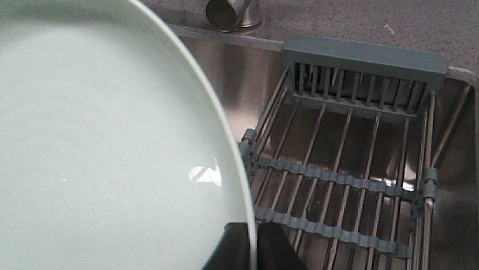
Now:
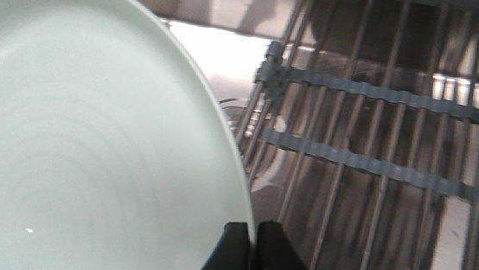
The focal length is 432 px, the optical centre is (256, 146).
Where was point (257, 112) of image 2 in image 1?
hidden
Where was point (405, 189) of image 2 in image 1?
[355, 250]
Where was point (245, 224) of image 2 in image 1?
on the gripper
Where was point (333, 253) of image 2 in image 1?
out of view
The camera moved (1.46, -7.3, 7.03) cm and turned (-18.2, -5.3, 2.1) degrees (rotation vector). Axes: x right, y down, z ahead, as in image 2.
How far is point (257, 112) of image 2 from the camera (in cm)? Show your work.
Same point in image 1: hidden, so can't triangulate
Estimated depth ≈ 37.3 cm
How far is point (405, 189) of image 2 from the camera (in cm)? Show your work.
Same point in image 1: (355, 250)
Lens distortion: small
Corrected for the turn = (355, 250) rotated by (18.2, 5.3, -2.1) degrees = (397, 107)
Disparity in y = 107 - 189 = -82 px
Pixels from centre = 107 - 146 = -39 px
Depth = (focal length × move down - pixels from centre × move ahead) / disparity = (432 × (-7.3) - (-39) × 7.03) / (-82) = (-3153.6 - (-274.17)) / (-82) = -2879.43 / (-82) = 35.1 cm
